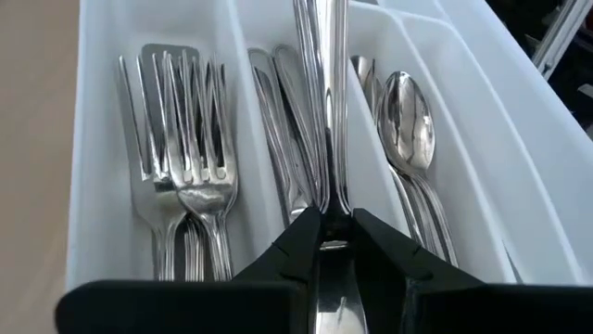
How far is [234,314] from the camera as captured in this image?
0.116ft

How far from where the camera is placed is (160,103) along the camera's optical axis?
5.53 inches

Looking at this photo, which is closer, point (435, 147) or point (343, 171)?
point (343, 171)

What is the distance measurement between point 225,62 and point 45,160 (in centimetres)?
9.2

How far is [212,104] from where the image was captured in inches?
5.73

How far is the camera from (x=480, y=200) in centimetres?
16.4

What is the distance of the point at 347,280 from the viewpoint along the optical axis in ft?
0.35

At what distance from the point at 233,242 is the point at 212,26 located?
0.398 feet

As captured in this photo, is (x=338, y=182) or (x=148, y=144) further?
(x=148, y=144)

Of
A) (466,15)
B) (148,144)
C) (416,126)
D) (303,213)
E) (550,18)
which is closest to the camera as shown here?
(303,213)

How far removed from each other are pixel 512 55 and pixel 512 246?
0.525ft

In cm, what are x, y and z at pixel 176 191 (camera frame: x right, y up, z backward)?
(-5.2, -0.9, -12.6)

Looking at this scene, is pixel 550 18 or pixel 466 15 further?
pixel 550 18

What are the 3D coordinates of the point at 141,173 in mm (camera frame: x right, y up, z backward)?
(-69, -1, -129)

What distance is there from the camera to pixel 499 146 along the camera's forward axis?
8.12 inches

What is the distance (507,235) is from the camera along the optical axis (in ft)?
0.66

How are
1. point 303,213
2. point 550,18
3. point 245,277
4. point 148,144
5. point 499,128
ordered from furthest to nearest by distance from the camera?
point 550,18 → point 499,128 → point 148,144 → point 303,213 → point 245,277

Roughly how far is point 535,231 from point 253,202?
18.3 cm

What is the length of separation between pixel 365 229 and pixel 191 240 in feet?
0.25

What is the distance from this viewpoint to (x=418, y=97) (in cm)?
17.9

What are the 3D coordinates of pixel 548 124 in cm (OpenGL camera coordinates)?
(19.3, 3.5, -23.0)

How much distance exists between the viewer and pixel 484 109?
0.21 metres
